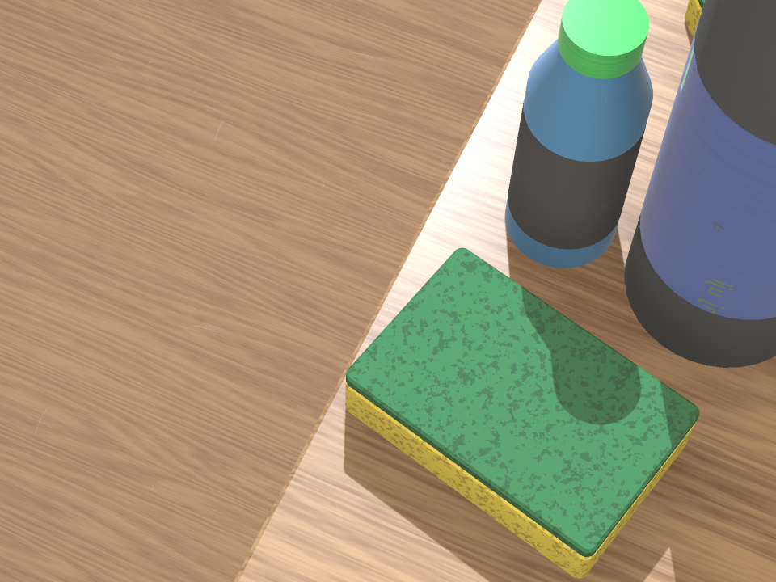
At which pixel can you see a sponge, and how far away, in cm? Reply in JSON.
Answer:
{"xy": [520, 410], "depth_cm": 61.7}

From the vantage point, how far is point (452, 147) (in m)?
1.81

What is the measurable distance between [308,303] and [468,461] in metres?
1.11

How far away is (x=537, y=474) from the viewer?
23.83 inches

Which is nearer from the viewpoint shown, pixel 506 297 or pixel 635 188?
pixel 506 297

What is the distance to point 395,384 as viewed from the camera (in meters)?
0.62

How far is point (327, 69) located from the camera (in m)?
1.86

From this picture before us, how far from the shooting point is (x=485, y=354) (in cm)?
62.8

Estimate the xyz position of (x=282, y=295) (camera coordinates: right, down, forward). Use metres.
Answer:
(-0.107, 0.005, 1.719)

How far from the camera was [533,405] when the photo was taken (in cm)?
61.9

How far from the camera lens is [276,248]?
1.75 m

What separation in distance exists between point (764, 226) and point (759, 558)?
0.433 feet

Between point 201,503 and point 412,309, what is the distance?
1007 mm

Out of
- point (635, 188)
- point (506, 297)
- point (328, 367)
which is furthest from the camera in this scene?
point (328, 367)

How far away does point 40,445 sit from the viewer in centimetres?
163.1

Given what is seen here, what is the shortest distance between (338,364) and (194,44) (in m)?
0.43

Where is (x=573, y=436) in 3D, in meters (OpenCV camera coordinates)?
(0.067, 0.053, 0.613)

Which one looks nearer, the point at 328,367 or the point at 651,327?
the point at 651,327
